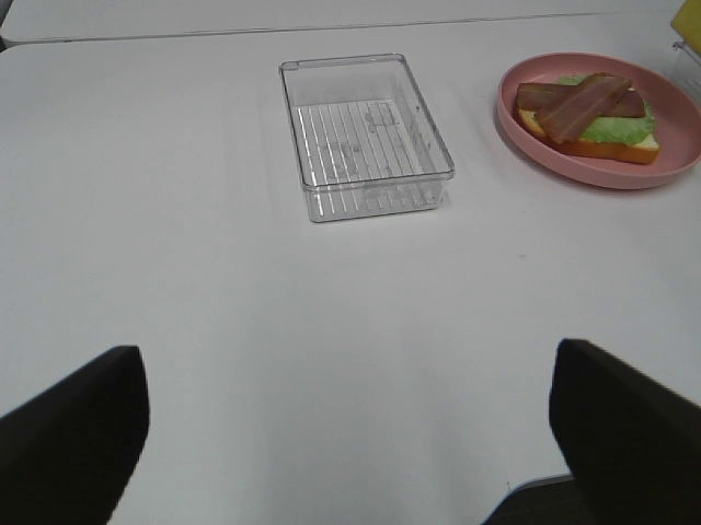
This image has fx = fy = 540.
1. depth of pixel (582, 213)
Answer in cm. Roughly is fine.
50
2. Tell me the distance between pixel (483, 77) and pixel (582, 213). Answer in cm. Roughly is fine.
23
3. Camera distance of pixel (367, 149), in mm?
553
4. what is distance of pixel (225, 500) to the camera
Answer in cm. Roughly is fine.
33
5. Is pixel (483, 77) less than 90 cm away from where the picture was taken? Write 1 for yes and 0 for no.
1
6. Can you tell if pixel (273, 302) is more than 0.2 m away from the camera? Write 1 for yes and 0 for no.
1
